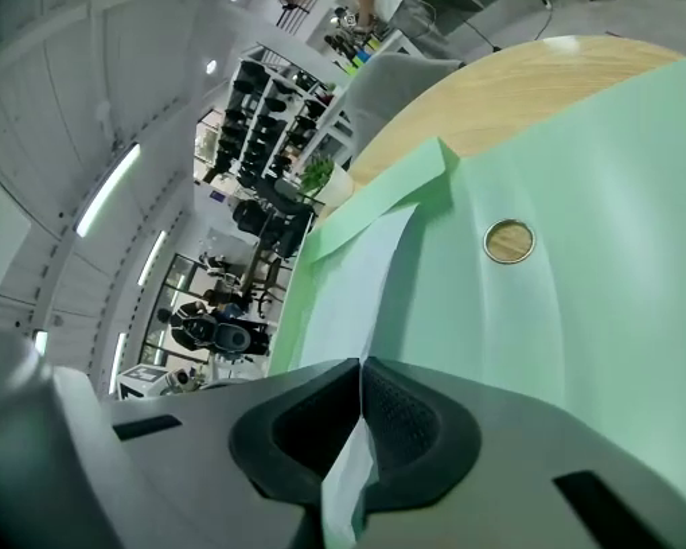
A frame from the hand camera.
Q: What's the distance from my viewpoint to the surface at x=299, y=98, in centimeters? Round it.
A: 184
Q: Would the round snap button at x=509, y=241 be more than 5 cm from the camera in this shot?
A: Yes
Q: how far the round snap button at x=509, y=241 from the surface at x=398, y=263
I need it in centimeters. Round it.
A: 8
